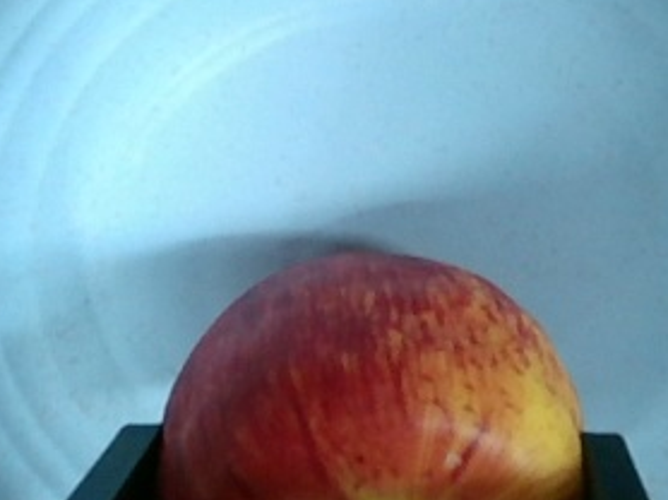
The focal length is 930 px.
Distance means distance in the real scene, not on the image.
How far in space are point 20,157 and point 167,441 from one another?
0.064m

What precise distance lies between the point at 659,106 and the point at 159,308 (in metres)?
0.107

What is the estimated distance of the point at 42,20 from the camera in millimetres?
162

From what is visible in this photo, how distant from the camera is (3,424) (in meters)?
0.200

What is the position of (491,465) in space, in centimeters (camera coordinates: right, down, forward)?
(2.2, 3.0, 13.3)

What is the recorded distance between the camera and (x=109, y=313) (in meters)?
0.196

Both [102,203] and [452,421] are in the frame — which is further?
[102,203]

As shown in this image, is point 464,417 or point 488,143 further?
point 488,143

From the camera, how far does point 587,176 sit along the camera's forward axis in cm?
17.7

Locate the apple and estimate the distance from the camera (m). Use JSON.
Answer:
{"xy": [371, 477], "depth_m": 0.131}

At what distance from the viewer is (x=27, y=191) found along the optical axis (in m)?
0.182

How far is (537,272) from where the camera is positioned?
0.614 feet

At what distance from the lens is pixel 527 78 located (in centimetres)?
16.9

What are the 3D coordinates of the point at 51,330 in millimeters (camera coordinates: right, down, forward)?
(-56, 16, 196)

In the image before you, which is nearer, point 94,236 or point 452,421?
point 452,421

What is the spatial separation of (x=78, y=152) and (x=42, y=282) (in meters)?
0.029

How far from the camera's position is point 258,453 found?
13.3cm
